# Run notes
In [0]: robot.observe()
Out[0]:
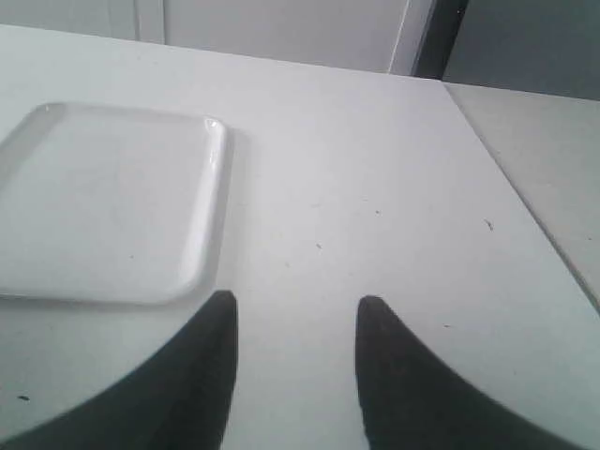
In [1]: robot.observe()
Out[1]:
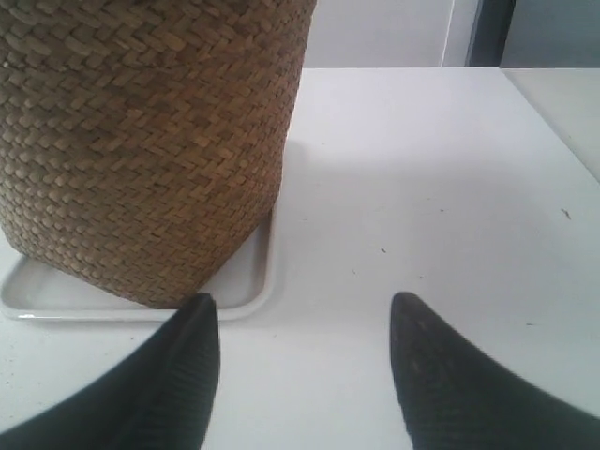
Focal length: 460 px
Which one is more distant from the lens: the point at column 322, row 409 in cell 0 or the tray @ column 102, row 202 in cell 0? the tray @ column 102, row 202 in cell 0
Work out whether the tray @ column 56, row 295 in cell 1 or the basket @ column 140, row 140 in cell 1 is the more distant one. the tray
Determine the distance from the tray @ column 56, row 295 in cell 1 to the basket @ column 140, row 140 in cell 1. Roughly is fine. 18 cm
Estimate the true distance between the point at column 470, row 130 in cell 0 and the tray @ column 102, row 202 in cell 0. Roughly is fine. 44 cm
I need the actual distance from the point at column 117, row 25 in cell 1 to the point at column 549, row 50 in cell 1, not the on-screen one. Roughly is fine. 107 cm
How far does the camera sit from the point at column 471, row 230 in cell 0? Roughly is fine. 43 cm
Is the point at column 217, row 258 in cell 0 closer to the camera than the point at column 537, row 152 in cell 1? yep
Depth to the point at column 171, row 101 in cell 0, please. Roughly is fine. 56 cm
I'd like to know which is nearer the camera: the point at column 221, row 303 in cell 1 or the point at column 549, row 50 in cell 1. the point at column 221, row 303 in cell 1
